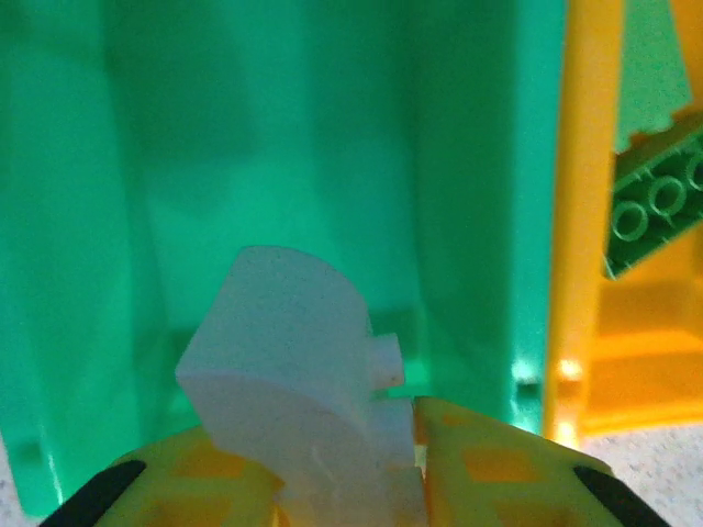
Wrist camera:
[request] depth of the yellow bin @ 588,221
No need to be exact. Say it as you would aloud.
[reply] Nine centimetres
[request] Is pixel 648,152 or is pixel 56,164 the farther one from the camera?
[reply] Pixel 648,152
[request] Tell me if pixel 347,230 is beyond 10 centimetres from the camera. Return a boolean.
[reply] True
[request] How far off is pixel 242,69 from whoever took this picture? No need to be exact. Say it as you would aloud.
[reply] Fourteen centimetres
[request] Let me check the distance from the yellow bin @ 588,221 to pixel 648,152. No need to be exact. Say it as you would aloud.
[reply] Eight centimetres
[request] Where along the depth axis is pixel 433,482, counting from the camera? No need to be exact. Say it as you would aloud.
[reply] Six centimetres
[request] Can you tell how far pixel 678,470 is from the camera? No need to be exact. Say it as you would aloud.
[reply] Twenty-two centimetres
[request] Tell me the distance from the viewpoint to pixel 219,166. No need to be exact. Say it as you would aloud.
[reply] Fifteen centimetres
